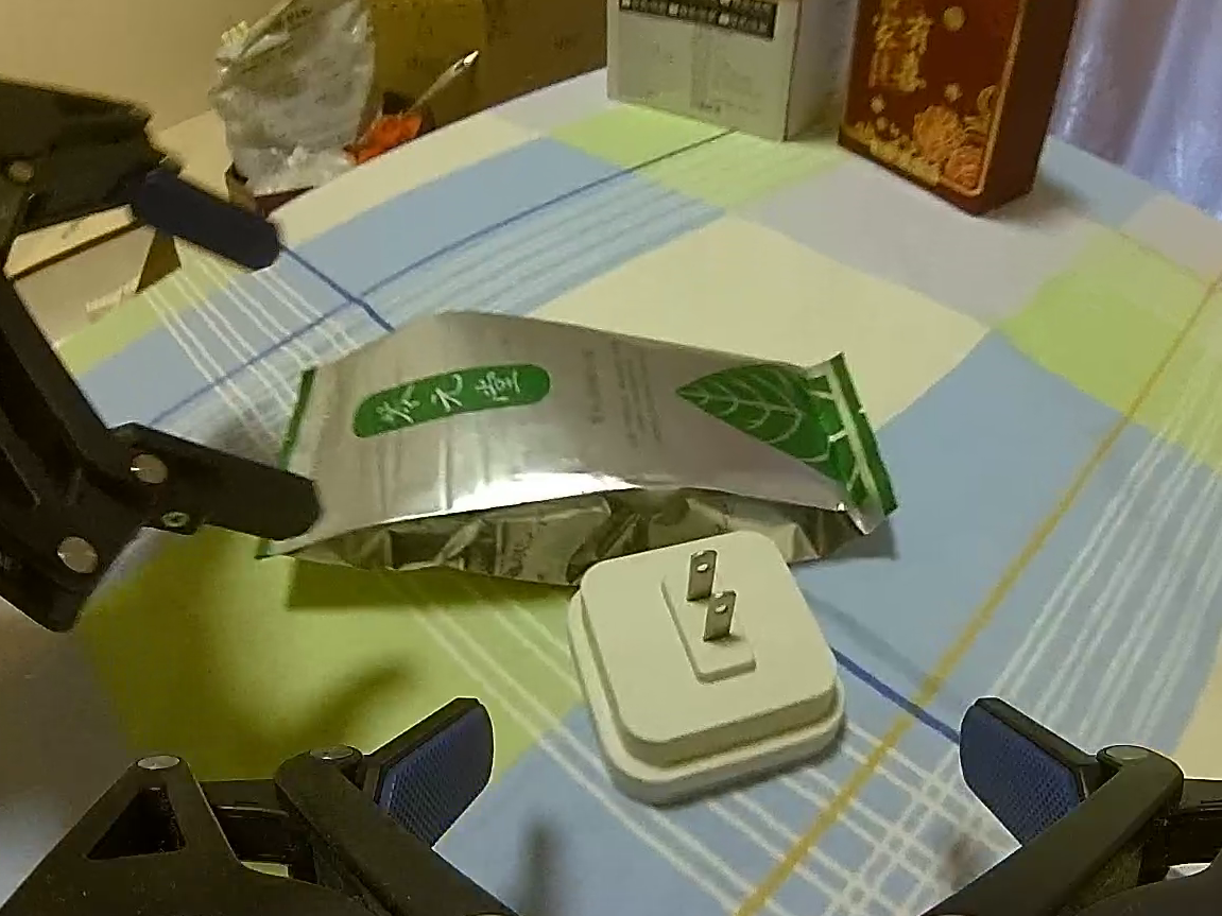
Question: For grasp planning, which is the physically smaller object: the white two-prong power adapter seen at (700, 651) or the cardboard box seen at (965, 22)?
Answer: The white two-prong power adapter

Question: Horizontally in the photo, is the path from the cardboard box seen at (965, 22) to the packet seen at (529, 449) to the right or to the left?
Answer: Left

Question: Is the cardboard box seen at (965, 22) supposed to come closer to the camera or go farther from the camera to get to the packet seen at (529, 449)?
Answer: Closer

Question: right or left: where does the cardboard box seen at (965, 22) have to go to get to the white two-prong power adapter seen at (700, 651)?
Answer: Left

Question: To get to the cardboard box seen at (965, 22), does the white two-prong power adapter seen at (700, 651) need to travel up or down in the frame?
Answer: Up

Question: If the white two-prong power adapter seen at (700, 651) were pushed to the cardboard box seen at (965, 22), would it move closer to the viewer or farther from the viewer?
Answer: Farther

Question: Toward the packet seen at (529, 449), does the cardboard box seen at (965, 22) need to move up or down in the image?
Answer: Down

